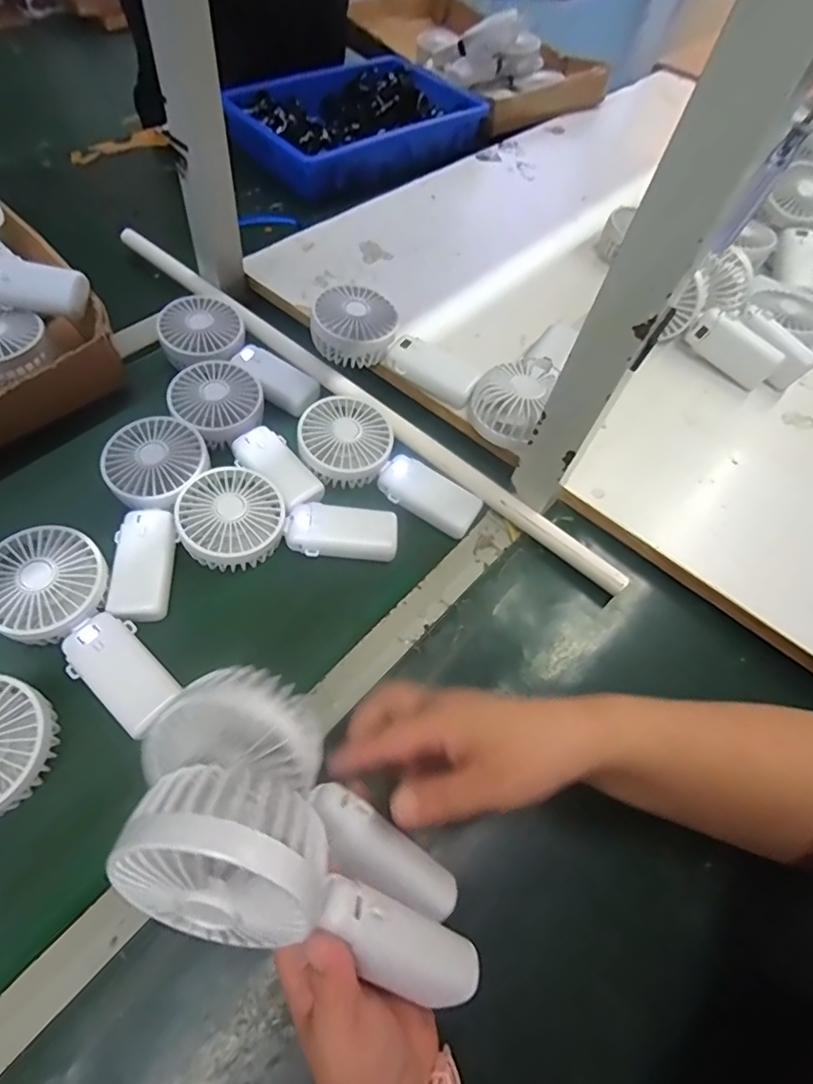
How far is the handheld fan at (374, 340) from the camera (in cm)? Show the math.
Edges: (310, 312), (479, 375)
True size ≈ 18.4 cm
Apparent size = √((479 - 310)² + (375 - 312)²) = 180 px
Focal length ≈ 540 px
Distance = focal length · true size / apparent size = 540 · 18.4 / 180 = 55.2 cm
